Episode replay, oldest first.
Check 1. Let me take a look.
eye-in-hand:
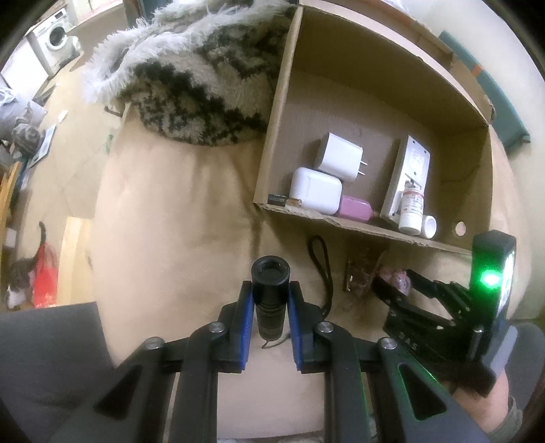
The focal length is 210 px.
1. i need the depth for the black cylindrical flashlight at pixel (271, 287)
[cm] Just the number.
10.0
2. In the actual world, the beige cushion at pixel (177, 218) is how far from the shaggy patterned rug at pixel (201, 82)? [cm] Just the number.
13.8
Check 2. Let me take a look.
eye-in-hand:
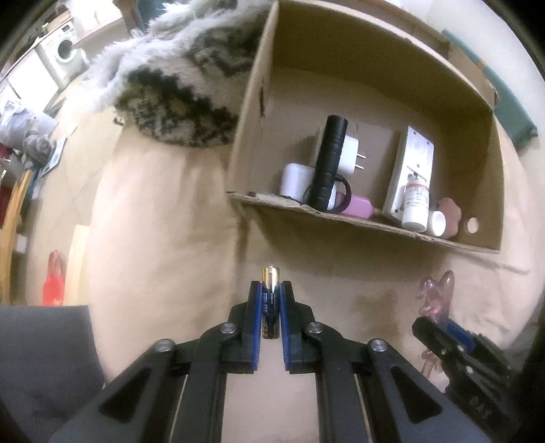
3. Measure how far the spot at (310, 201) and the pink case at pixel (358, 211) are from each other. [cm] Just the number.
5.7
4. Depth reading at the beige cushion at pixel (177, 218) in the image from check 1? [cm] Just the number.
19.1
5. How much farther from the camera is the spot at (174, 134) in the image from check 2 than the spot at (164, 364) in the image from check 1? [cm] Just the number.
14.4
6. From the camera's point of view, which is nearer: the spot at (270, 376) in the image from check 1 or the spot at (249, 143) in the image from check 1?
spot at (270, 376) in the image from check 1
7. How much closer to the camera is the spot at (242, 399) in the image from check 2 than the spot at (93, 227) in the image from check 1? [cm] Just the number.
3.5
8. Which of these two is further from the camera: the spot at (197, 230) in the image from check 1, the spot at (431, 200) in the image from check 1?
spot at (431, 200) in the image from check 1
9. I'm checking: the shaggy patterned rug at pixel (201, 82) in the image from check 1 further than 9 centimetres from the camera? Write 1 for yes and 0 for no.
1
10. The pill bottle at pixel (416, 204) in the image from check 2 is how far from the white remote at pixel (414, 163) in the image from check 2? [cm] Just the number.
5.9
